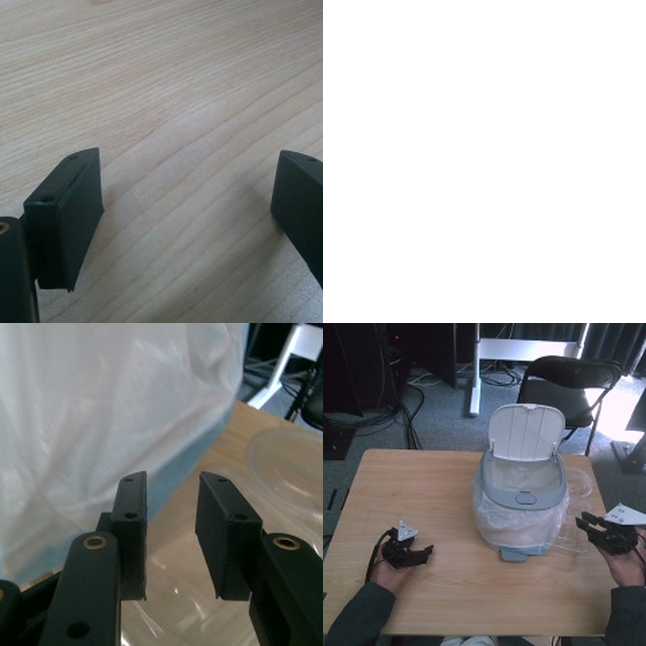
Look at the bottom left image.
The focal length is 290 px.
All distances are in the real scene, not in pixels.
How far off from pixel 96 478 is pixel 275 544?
83mm

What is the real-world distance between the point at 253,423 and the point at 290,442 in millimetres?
58

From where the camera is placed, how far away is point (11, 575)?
5.88 inches

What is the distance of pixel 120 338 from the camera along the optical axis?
0.354 ft

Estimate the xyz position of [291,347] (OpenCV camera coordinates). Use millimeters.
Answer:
(694, -733, 1603)

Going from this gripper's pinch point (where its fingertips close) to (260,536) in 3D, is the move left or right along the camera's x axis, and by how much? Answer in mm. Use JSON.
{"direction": "right", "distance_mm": 23}

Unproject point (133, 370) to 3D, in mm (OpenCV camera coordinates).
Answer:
(-11, -46, 118)

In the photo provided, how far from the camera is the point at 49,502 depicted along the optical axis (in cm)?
12.1

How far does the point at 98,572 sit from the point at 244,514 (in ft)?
0.133

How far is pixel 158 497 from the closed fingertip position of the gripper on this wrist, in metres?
0.057

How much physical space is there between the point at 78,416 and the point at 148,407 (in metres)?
0.033

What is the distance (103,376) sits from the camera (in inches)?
4.36

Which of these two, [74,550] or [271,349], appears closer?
[74,550]

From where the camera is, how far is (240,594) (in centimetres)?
8.2

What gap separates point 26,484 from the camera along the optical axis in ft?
0.363

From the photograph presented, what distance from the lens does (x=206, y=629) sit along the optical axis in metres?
0.225

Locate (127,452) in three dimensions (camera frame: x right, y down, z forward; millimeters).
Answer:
(-16, -14, 133)

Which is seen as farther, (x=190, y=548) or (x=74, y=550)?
(x=190, y=548)

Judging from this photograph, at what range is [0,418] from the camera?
0.093 metres

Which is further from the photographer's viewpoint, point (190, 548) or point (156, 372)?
point (190, 548)

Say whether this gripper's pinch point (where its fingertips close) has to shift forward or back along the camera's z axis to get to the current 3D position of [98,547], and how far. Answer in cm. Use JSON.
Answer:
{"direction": "back", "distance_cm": 4.4}

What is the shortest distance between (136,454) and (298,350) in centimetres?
177.6

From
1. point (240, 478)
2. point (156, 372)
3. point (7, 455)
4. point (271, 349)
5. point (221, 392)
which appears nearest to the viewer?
point (7, 455)

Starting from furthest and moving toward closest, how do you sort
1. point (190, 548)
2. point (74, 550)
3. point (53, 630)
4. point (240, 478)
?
1. point (240, 478)
2. point (190, 548)
3. point (74, 550)
4. point (53, 630)

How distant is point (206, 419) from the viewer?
15.5 cm

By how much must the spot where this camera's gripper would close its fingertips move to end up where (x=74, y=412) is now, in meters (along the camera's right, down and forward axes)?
(-0.035, -0.034, -0.004)

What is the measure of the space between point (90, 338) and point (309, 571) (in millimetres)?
96
